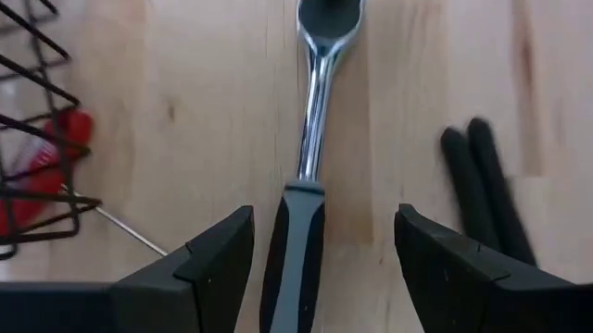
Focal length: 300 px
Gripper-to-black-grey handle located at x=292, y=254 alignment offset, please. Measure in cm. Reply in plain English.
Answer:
Move the gripper 1.3 cm left and 2.7 cm down.
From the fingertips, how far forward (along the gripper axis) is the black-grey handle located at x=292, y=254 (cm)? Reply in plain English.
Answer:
Around 1.7 cm to go.
